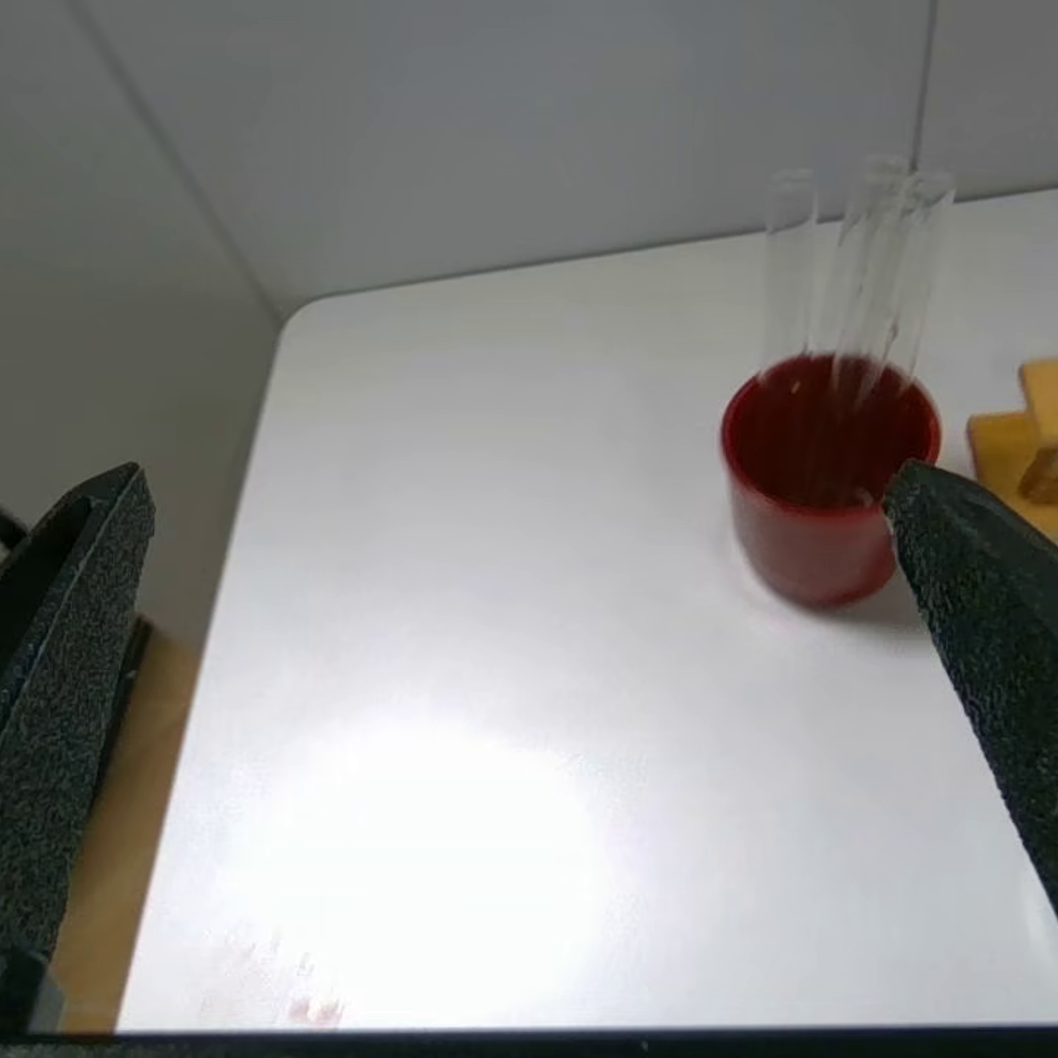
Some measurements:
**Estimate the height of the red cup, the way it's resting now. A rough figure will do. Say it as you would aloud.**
Ninety-three millimetres

